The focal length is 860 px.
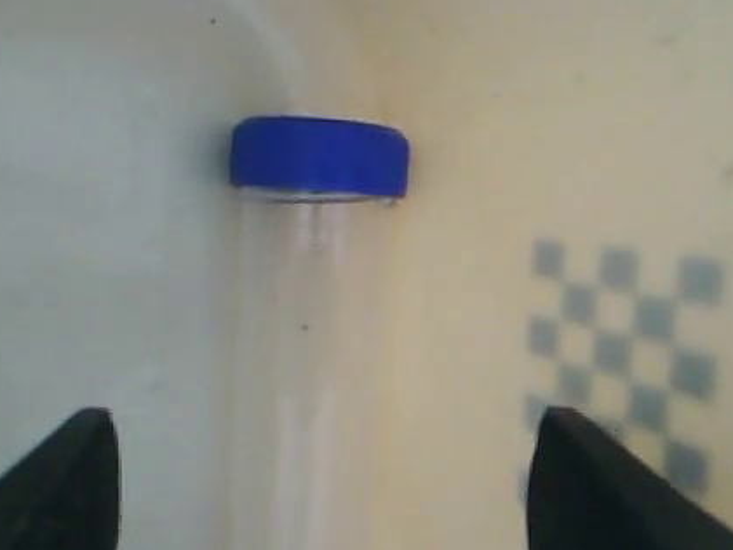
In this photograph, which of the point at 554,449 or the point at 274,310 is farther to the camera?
the point at 274,310

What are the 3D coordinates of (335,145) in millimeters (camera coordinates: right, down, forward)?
(-6, -24, 160)

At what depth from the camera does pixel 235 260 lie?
0.590ft

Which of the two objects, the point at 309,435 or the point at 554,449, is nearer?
the point at 554,449

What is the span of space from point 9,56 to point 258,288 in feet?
0.219

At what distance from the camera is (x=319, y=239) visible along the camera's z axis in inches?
7.36

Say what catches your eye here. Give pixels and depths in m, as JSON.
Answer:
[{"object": "blue-capped tube", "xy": [310, 385], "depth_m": 0.190}]

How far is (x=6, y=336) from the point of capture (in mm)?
157

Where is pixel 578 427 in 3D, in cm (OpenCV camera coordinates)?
(2.7, 1.9, 11.0)

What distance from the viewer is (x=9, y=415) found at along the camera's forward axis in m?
0.159

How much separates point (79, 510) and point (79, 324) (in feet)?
0.239

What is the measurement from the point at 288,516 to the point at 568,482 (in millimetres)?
99

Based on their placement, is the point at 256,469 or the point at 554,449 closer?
the point at 554,449

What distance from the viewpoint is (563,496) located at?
4.21 inches

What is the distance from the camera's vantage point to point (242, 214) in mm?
180

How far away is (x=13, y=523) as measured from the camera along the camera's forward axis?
8.5 centimetres

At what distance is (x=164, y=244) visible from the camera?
17.2 centimetres

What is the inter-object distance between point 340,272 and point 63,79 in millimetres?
70
